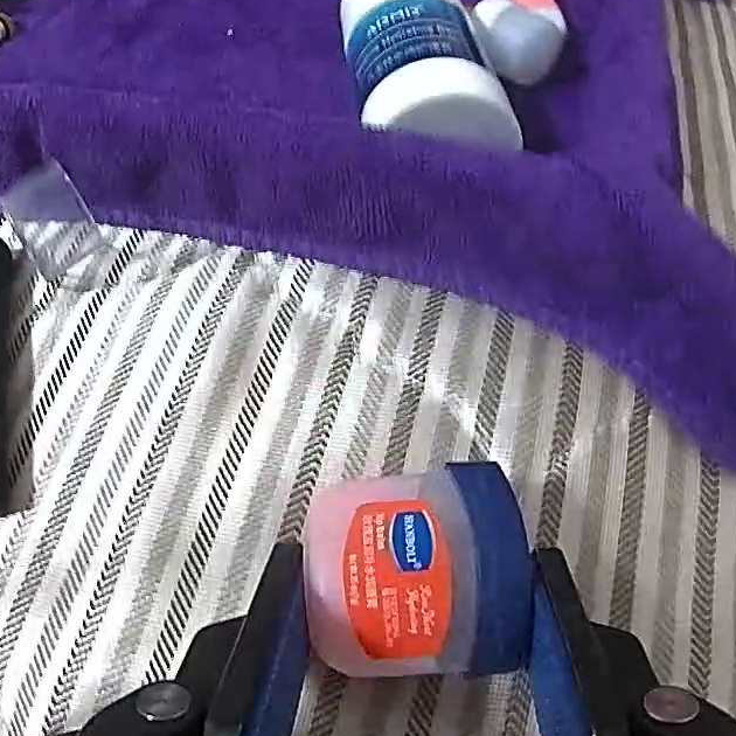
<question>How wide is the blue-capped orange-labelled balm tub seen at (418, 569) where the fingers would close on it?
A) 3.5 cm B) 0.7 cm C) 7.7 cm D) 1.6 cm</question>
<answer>A</answer>
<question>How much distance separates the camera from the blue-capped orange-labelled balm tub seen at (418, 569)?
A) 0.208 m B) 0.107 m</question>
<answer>B</answer>
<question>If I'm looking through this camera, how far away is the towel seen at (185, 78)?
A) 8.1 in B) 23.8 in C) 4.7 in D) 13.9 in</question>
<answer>A</answer>
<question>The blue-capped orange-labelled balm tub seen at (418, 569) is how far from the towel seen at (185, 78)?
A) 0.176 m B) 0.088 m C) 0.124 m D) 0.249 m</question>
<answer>A</answer>
